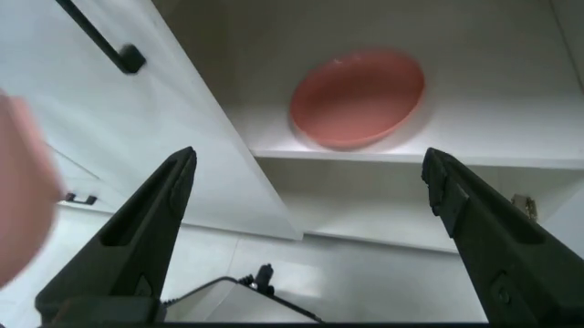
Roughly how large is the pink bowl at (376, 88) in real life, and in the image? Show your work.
Real size: about 16.4 cm
Opposite edges: (299, 128), (419, 67)
Apparent size = sqrt((419 - 299)^2 + (128 - 67)^2) = 135 px
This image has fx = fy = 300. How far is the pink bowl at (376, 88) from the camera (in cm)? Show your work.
Distance = focal length * real size / apparent size = 300 * 16.4 / 135 = 36.4 cm
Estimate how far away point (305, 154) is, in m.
0.378
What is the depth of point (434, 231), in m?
0.547
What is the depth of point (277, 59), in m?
0.483
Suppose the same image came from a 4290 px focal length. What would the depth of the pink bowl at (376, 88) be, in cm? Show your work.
Distance = focal length * real size / apparent size = 4290 * 16.4 / 135 = 521.2 cm
